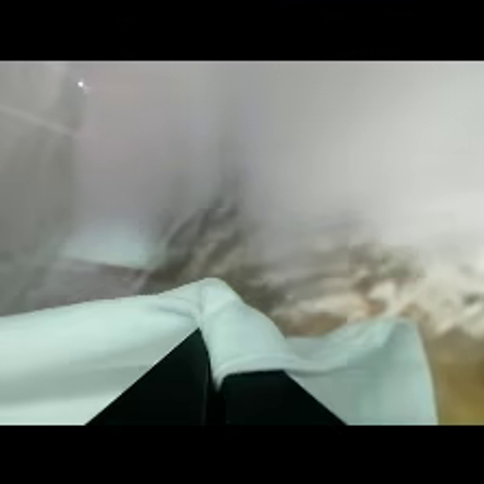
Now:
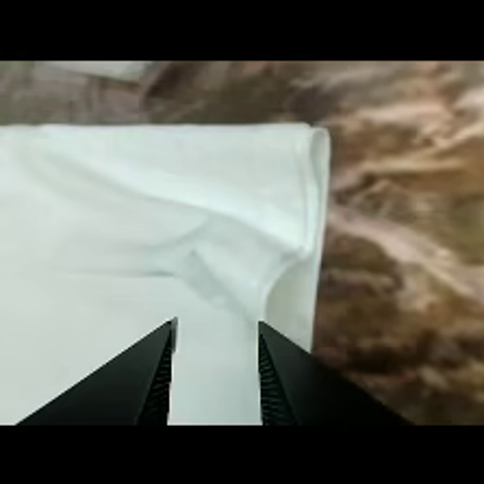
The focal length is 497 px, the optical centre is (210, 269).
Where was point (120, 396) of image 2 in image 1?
on the gripper
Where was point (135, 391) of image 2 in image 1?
on the gripper
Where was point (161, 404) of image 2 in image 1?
on the gripper
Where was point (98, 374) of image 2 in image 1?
on the gripper
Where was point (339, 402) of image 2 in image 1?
on the gripper
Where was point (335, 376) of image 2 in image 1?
on the gripper
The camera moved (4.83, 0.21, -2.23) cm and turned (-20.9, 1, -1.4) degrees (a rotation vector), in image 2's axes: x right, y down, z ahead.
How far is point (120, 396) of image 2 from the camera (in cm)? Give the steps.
Same point in image 1: it moves with the camera, so can't triangulate
Depth by eye ≈ 13.2 cm
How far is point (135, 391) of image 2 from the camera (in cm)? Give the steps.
Same point in image 1: it moves with the camera, so can't triangulate
Depth by eye ≈ 13.7 cm
